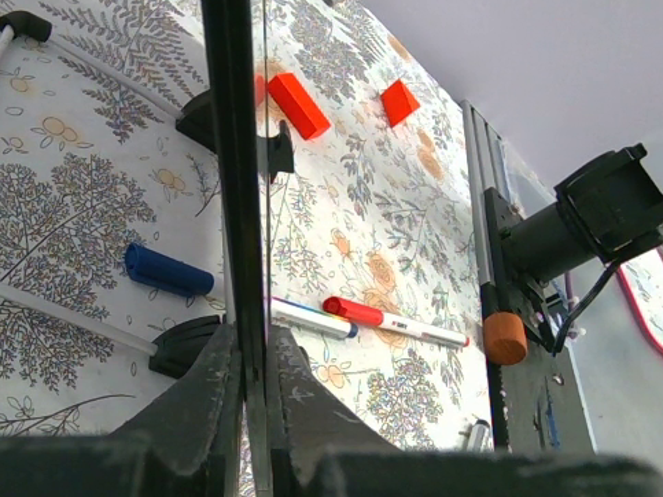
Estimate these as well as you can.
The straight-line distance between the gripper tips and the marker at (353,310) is 19.6cm.
